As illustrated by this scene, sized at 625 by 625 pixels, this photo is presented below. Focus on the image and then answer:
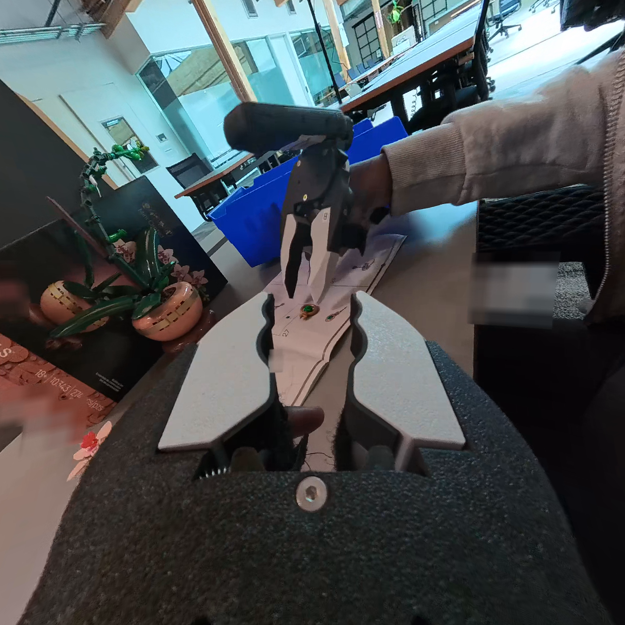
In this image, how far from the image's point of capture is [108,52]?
401.0cm

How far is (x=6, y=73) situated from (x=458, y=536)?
224.24 inches

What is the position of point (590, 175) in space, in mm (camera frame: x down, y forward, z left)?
(-115, 221, -234)

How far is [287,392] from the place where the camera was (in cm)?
21.8

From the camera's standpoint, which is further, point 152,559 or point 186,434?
point 186,434

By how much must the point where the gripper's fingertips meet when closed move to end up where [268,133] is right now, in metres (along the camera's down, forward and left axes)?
(-0.133, 0.063, 0.035)

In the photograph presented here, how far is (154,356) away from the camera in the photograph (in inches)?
14.24

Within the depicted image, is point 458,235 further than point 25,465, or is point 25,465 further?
point 25,465

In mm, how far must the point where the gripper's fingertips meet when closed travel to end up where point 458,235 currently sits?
215

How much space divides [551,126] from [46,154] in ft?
1.987

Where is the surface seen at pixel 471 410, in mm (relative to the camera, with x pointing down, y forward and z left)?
(26, 69, -42)

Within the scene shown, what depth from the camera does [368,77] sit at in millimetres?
4143

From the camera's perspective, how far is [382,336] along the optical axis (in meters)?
0.095

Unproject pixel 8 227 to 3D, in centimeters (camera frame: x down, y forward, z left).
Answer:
(-11.1, 34.0, 39.4)

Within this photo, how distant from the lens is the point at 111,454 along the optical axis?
61 millimetres

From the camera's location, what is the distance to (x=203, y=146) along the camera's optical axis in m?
4.692

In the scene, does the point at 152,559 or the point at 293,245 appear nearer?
the point at 152,559

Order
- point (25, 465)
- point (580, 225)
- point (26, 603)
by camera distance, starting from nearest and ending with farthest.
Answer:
point (26, 603), point (580, 225), point (25, 465)

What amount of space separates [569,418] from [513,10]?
6.990 m

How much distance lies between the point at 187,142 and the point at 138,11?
1.656m

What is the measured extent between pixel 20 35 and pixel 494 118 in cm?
561.6

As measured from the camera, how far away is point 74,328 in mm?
268

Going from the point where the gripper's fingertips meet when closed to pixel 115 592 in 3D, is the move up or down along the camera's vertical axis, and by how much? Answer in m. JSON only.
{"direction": "down", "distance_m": 0.051}

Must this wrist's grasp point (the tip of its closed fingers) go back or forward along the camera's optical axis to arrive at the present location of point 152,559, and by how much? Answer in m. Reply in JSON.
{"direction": "back", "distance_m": 0.102}

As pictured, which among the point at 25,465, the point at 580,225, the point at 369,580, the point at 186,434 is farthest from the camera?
the point at 25,465

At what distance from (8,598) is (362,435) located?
312mm

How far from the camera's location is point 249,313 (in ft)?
0.358
